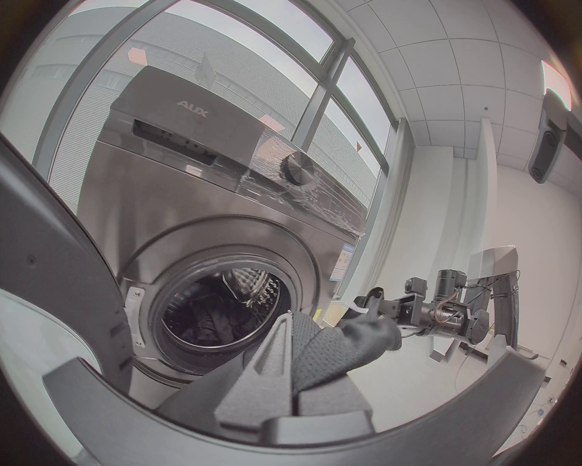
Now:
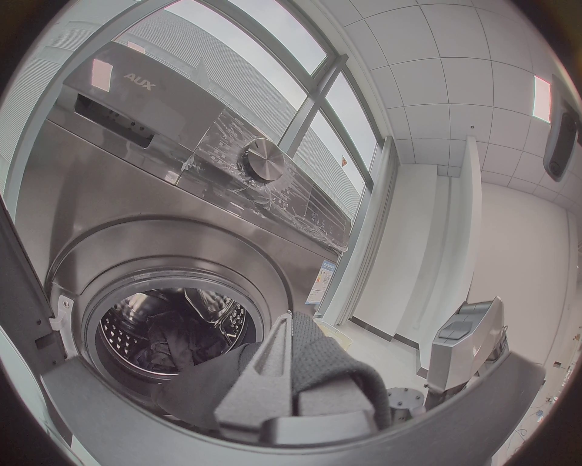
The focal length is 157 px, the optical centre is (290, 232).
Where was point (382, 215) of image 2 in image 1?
[398, 199]
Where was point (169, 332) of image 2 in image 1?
[213, 310]
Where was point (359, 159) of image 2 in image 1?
[374, 143]
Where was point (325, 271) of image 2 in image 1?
[346, 253]
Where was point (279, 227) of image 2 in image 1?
[310, 218]
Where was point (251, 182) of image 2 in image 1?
[290, 186]
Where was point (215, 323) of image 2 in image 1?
[247, 303]
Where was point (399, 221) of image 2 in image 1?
[415, 204]
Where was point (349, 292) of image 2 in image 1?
[367, 275]
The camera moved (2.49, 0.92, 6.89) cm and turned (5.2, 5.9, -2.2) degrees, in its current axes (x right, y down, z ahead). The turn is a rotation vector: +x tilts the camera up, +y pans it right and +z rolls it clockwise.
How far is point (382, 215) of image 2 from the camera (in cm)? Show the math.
Match in image 1: (398, 199)
Lens distortion: too large to triangulate
Depth by eye ≈ 206.5 cm
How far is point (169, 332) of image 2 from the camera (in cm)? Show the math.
Match in image 1: (213, 310)
Lens distortion: too large to triangulate
Depth by eye ≈ 28.2 cm
